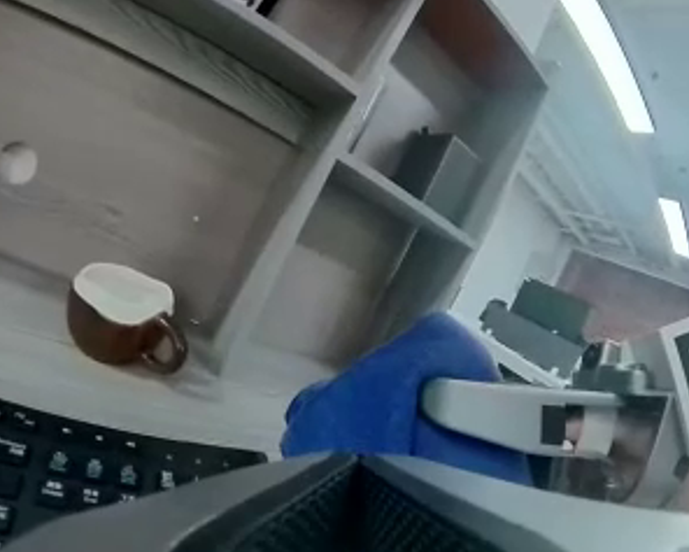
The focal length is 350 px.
Question: Point to the cloth, then give the depth in metres.
Answer: (x=392, y=385), 0.2 metres

